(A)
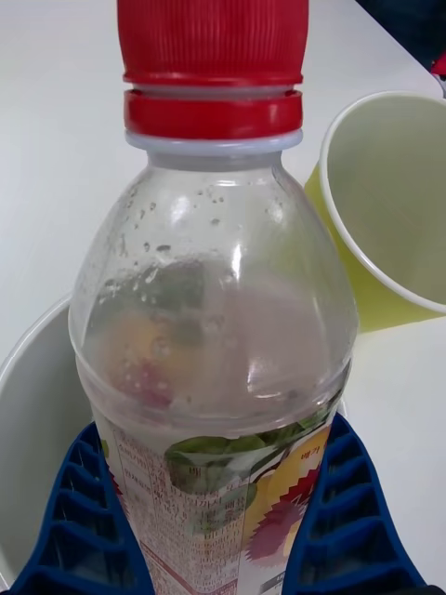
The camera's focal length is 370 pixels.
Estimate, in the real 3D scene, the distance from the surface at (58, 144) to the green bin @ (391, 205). I'd say 42.2 cm.
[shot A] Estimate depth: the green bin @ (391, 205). Depth: 43.4 cm.
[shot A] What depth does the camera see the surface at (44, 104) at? Looks like 47.7 cm.
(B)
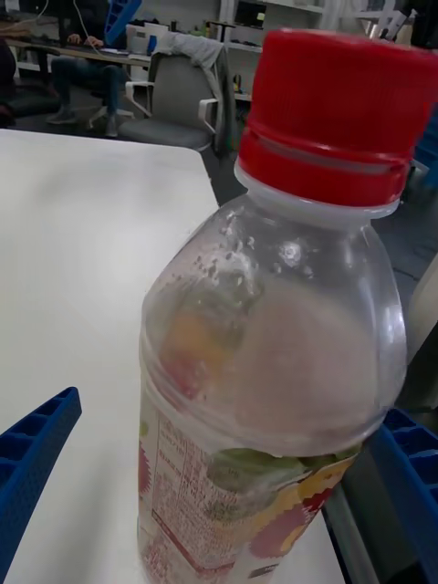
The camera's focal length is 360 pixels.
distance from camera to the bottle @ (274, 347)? Estimated at 7.0 cm.
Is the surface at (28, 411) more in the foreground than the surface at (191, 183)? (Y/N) Y.
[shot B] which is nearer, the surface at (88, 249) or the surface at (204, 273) The surface at (204, 273), by the look of it.
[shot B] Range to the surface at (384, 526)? Close to 32.2 cm.
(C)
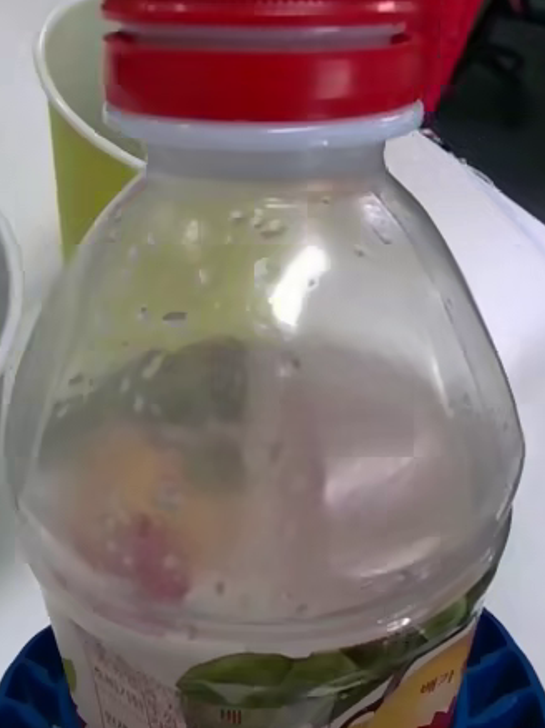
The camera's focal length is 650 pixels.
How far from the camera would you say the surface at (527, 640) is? Looks like 49.4 cm.
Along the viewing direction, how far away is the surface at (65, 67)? Looks like 40.8 cm.
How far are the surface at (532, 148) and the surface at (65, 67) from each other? Just about 287.8 cm.
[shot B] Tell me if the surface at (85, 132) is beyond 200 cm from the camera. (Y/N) Y.
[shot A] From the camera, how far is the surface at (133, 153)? About 48.3 cm.
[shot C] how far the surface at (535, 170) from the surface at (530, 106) About 48.5 cm.
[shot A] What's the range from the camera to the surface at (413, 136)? 36.1 cm.
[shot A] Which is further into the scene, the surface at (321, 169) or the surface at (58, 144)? I think the surface at (58, 144).
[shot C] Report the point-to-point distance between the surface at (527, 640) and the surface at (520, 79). 331.3 cm or so.
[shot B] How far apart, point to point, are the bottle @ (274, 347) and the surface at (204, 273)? Around 2.1 cm, point to point.
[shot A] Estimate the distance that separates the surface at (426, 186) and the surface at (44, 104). roughly 48.2 cm
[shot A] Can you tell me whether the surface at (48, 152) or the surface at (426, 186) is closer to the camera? The surface at (426, 186) is closer.
